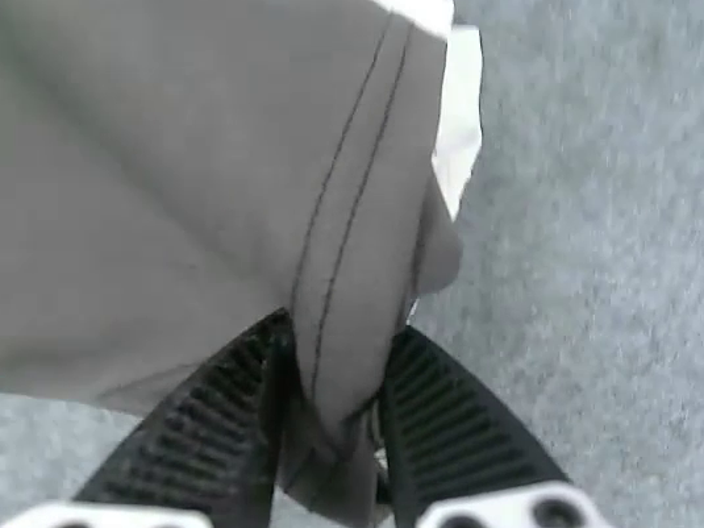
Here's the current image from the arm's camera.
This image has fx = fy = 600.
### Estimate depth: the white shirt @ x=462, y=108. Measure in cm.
It's about 21.1 cm away.

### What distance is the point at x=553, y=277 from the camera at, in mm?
Its depth is about 245 mm.

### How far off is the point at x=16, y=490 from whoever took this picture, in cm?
About 22.9 cm.

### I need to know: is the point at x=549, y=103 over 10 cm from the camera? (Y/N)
Y

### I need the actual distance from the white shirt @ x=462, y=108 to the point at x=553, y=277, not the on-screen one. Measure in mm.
Around 82 mm.

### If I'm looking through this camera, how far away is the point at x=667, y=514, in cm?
28.1 cm from the camera.

